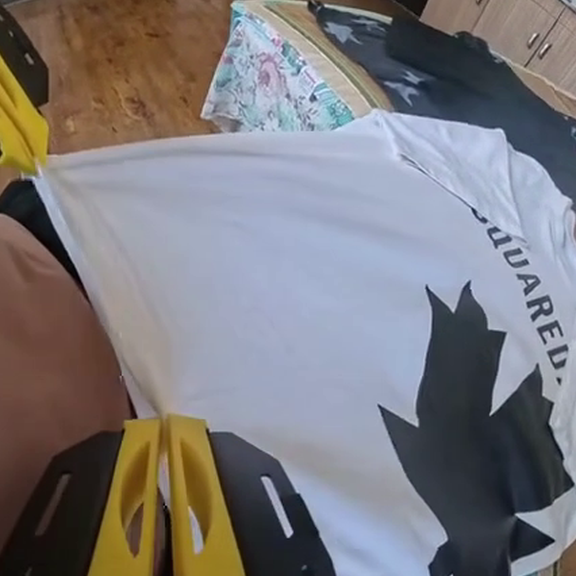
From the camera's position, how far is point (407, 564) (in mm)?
189

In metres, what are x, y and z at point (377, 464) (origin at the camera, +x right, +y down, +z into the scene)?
(0.065, 0.109, 0.234)

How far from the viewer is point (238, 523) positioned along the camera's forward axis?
0.228 feet

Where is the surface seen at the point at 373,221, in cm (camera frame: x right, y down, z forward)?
(8.2, -6.5, 37.7)

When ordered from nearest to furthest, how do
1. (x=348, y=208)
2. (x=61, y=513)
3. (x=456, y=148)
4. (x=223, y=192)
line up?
(x=61, y=513) < (x=223, y=192) < (x=348, y=208) < (x=456, y=148)

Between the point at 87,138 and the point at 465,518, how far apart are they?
131.8cm

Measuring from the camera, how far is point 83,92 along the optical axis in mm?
1234

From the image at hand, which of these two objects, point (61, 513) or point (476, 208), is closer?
point (61, 513)

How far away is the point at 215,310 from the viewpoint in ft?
0.756

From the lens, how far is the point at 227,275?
25.0cm

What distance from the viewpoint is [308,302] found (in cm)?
27.5

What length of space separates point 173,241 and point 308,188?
14.9 cm

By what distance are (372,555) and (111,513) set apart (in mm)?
179

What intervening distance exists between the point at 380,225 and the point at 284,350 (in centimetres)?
19.5

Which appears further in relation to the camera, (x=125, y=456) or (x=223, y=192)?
(x=223, y=192)

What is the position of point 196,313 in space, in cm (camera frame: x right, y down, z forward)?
(-5.3, 1.4, 22.3)

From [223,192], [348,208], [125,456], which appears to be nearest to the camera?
[125,456]

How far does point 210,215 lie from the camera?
27.0 centimetres

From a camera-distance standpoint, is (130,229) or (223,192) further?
(223,192)

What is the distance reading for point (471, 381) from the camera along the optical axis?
0.342 m

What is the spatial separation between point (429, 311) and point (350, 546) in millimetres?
236

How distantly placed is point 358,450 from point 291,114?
22.31 inches

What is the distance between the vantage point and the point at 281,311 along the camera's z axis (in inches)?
10.10
